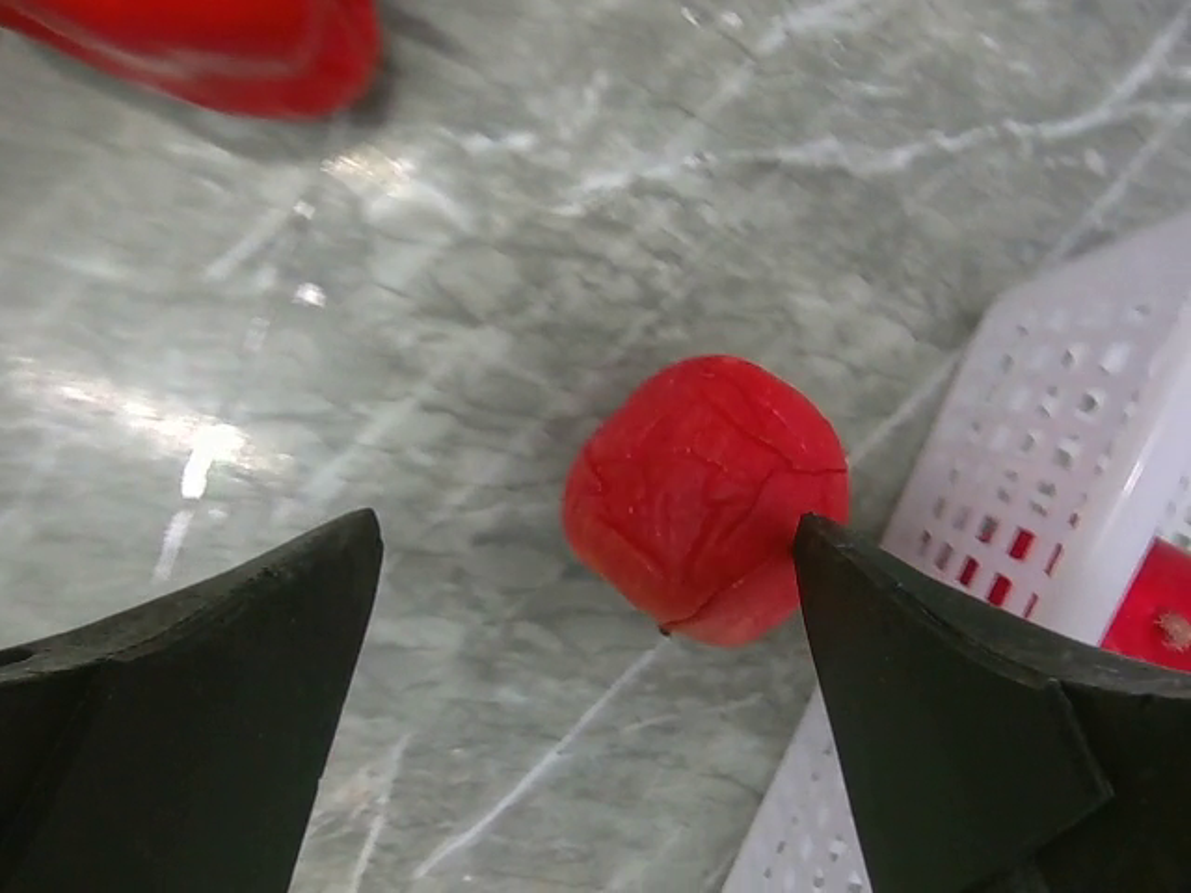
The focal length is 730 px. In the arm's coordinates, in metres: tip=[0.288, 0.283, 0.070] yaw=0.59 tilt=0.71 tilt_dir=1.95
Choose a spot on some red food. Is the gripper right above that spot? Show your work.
Red food: pixel (693, 488)
Going straight down, the gripper lands at: (579, 524)
Error right in the picture ≈ 0.021 m
Error up in the picture ≈ 0.009 m
Picture right, in the arm's axes = (cos(yaw), sin(yaw)) = (cos(0.59), sin(0.59)) = (0.831, 0.556)
Picture up, in the arm's axes = (-sin(yaw), cos(yaw)) = (-0.556, 0.831)
Move = error right × picture right + error up × picture up = 0.021 × (0.831, 0.556) + 0.009 × (-0.556, 0.831) = (0.012, 0.019) m
New position = tip + move = (0.288, 0.283) + (0.012, 0.019) = (0.300, 0.302) m
Length of the move = √(0.012² + 0.019²) = 0.022 m
Lined up (within 0.02 m)? 0.022 ≥ 0.02, so no
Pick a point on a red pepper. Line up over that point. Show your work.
Red pepper: pixel (237, 56)
Going straight down, the gripper lands at: (579, 524)
Error right in the picture ≈ -0.063 m
Error up in the picture ≈ 0.091 m
Picture right, in the arm's axes = (cos(yaw), sin(yaw)) = (cos(0.59), sin(0.59)) = (0.831, 0.556)
Picture up, in the arm's axes = (-sin(yaw), cos(yaw)) = (-0.556, 0.831)
Move = error right × picture right + error up × picture up = -0.063 × (0.831, 0.556) + 0.091 × (-0.556, 0.831) = (-0.103, 0.041) m
New position = tip + move = (0.288, 0.283) + (-0.103, 0.041) = (0.185, 0.324) m
Length of the move = √((-0.103)² + 0.041²) = 0.111 m
Lined up already (within 0.02 m)? 0.111 ≥ 0.02, so no
